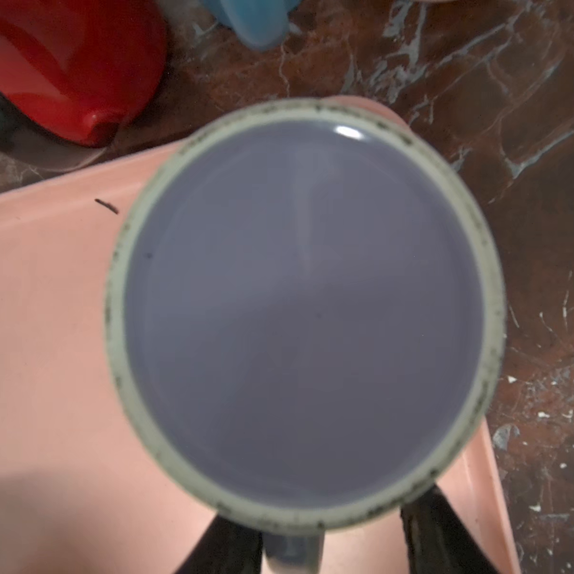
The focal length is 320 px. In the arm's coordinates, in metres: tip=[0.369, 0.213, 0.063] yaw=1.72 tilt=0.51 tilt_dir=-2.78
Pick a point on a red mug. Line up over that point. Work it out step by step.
Red mug: pixel (38, 72)
Where the gripper would land: (341, 412)
Offset right in the picture ≈ -0.097 m
Offset up in the picture ≈ 0.120 m
Picture right, in the arm's axes = (cos(yaw), sin(yaw)) = (cos(1.72), sin(1.72)) = (-0.149, 0.989)
Picture up, in the arm's axes = (-sin(yaw), cos(yaw)) = (-0.989, -0.149)
Move = offset right × picture right + offset up × picture up = -0.097 × (-0.149, 0.989) + 0.120 × (-0.989, -0.149) = (-0.104, -0.114) m
New position = tip + move = (0.369, 0.213) + (-0.104, -0.114) = (0.265, 0.099) m
Distance to move = √((-0.104)² + (-0.114)²) = 0.154 m
Lined up to begin with (within 0.02 m)? 0.154 ≥ 0.02, so no
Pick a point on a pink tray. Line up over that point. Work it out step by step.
Pink tray: pixel (26, 483)
Where the gripper would land: (341, 412)
Offset right in the picture ≈ -0.152 m
Offset up in the picture ≈ -0.034 m
Picture right, in the arm's axes = (cos(yaw), sin(yaw)) = (cos(1.72), sin(1.72)) = (-0.149, 0.989)
Picture up, in the arm's axes = (-sin(yaw), cos(yaw)) = (-0.989, -0.149)
Move = offset right × picture right + offset up × picture up = -0.152 × (-0.149, 0.989) + (-0.034) × (-0.989, -0.149) = (0.056, -0.145) m
New position = tip + move = (0.369, 0.213) + (0.056, -0.145) = (0.425, 0.068) m
Distance to move = √(0.056² + (-0.145)²) = 0.155 m
Lined up to begin with (within 0.02 m)? 0.155 ≥ 0.02, so no
